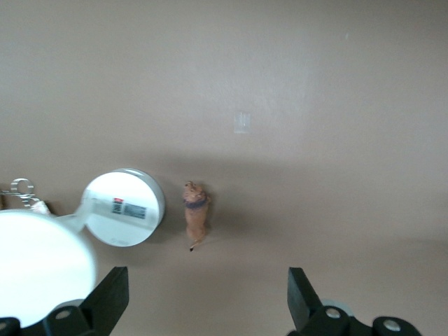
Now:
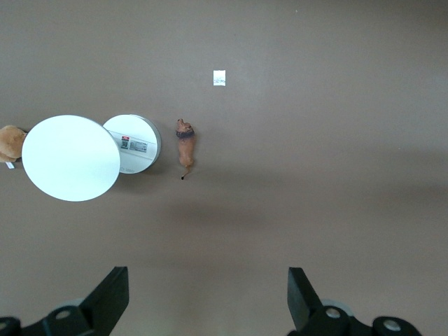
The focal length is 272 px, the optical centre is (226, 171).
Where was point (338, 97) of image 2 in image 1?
[400, 148]
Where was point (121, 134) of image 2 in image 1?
[112, 196]
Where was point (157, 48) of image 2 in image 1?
[161, 85]
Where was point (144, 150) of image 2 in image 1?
[142, 216]
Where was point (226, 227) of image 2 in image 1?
[247, 309]
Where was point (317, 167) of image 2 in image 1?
[368, 237]
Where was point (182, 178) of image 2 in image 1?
[191, 249]
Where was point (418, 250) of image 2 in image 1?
out of view
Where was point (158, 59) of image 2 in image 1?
[162, 98]
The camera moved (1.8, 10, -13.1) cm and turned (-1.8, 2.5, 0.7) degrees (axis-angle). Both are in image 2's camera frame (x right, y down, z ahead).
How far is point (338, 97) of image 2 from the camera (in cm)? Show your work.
Match in image 1: (400, 148)
Lens distortion: small
Corrected for the turn = (400, 148) rotated by (1.8, -2.5, -0.7) degrees = (384, 138)
Parallax in x = 384 − 338 = 46 px
Pixels from centre = 384 − 226 = 158 px
Depth = (focal length × move right − pixels from centre × move ahead) / parallax = (272 × 1.8 − 158 × (-13.1)) / 46 = (489.6 − (-2069.8)) / 46 = 2559.4 / 46 = 55.6 cm
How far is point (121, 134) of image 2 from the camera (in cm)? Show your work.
Match in image 1: (112, 196)
Lens distortion: small
Corrected for the turn = (112, 196) rotated by (1.8, -2.5, -0.7) degrees = (98, 189)
Parallax in y = 189 − 134 = 55 px
Pixels from centre = 189 − 171 = 18 px
Depth = (focal length × move down − pixels from centre × move ahead) / parallax = (272 × 10 − 18 × (-13.1)) / 55 = (2720 − (-235.8)) / 55 = 2955.8 / 55 = 53.7 cm
